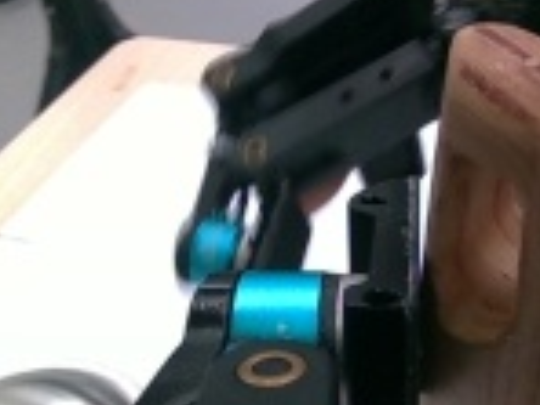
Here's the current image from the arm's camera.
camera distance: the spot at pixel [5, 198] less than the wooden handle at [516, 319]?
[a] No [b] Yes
a
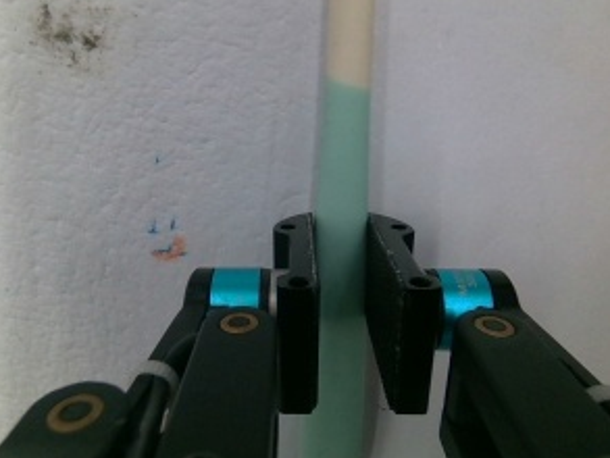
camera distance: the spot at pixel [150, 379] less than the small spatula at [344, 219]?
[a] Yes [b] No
a
